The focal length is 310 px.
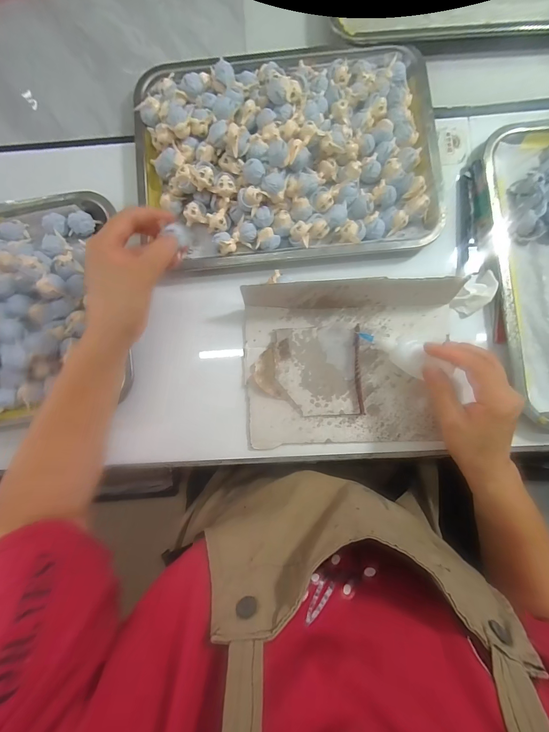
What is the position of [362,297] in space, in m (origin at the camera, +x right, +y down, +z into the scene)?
(0.097, -0.075, 0.342)

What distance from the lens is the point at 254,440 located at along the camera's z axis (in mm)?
350

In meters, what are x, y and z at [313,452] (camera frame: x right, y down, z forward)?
(0.045, 0.100, 0.358)

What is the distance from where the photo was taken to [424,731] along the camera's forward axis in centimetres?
16.4

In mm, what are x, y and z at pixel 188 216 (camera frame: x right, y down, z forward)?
(-99, -173, 357)

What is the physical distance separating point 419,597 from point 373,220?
352 millimetres

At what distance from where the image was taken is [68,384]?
265 millimetres

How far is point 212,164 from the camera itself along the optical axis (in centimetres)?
34.3

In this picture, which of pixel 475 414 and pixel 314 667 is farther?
pixel 475 414

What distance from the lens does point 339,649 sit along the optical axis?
19.7 cm

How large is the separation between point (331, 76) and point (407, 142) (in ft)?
0.404

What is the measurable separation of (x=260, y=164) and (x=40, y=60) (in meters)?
0.368

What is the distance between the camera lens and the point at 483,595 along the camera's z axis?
0.232 m

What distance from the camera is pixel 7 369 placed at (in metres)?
0.340

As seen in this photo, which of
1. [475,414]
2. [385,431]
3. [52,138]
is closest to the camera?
[475,414]

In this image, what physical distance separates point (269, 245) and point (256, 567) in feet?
1.032

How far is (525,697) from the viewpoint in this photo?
0.559 feet

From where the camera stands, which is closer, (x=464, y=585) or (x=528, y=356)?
(x=464, y=585)

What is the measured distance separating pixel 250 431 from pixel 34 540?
20.8 centimetres

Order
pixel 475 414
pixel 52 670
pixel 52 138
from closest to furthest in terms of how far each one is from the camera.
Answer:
pixel 52 670 < pixel 475 414 < pixel 52 138

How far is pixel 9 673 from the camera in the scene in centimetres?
17.0

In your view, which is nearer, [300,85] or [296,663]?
[296,663]

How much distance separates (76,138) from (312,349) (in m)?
0.414
